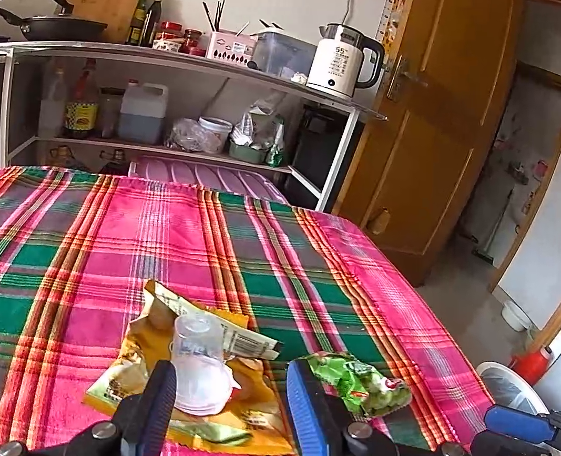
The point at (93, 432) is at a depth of 0.06 metres.
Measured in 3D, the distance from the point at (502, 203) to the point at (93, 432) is 4.09 metres.
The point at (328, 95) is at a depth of 0.89 metres.
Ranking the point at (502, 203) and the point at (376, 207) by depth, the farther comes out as the point at (502, 203).
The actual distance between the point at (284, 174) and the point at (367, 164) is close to 0.37 metres.
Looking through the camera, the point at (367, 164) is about 1.16 metres away.
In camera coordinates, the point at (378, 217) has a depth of 1.32 metres.
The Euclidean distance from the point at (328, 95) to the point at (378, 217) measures 0.60 metres.
